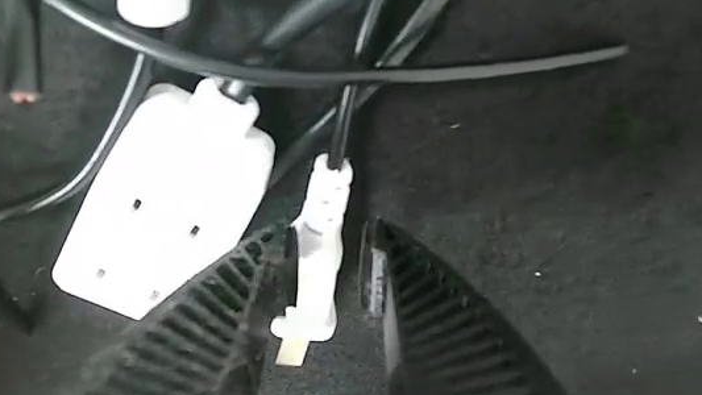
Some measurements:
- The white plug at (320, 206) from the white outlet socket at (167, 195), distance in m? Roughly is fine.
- 0.03 m.
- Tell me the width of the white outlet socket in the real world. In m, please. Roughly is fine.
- 0.03 m.
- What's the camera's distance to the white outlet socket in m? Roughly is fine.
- 0.12 m.
